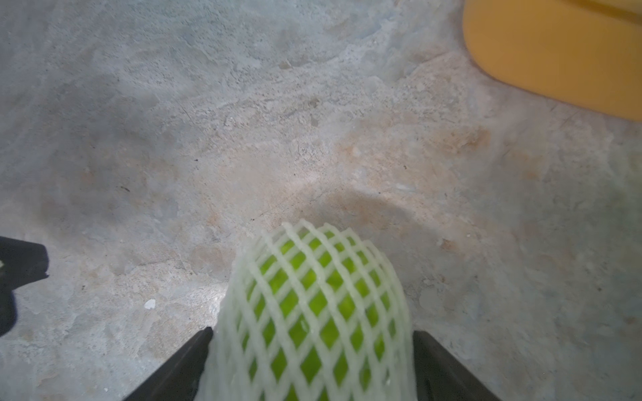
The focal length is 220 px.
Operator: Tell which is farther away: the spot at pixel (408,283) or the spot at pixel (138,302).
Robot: The spot at pixel (138,302)
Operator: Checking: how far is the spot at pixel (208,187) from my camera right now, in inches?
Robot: 6.5 inches
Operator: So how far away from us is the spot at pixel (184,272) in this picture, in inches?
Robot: 6.5 inches
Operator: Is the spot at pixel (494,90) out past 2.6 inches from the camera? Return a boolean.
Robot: True
